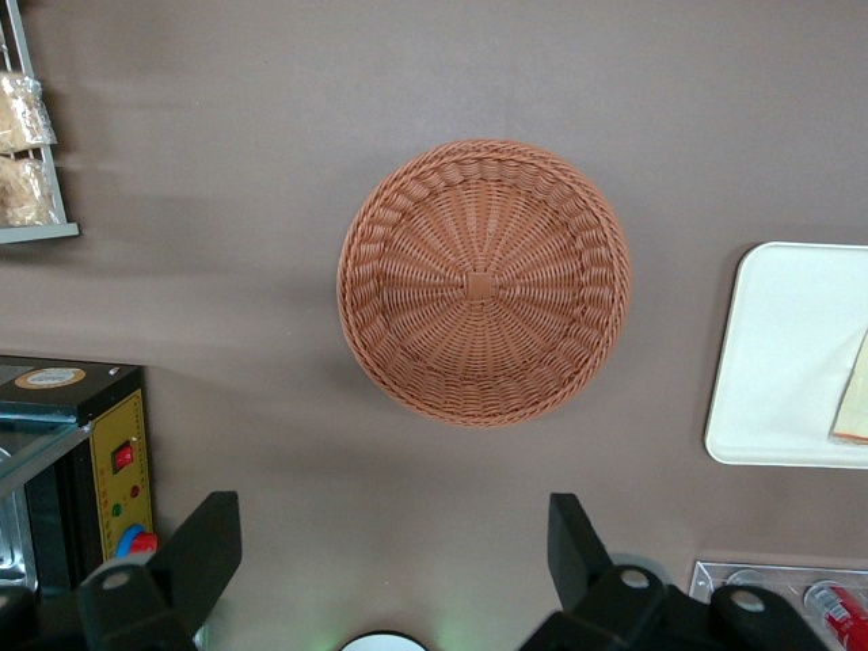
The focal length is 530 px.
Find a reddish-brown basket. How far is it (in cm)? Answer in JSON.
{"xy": [483, 274], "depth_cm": 56.3}
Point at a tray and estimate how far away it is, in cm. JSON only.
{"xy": [796, 324], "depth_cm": 59.1}
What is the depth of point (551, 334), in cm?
58.3
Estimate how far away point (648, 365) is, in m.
0.607
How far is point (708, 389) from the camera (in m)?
0.614
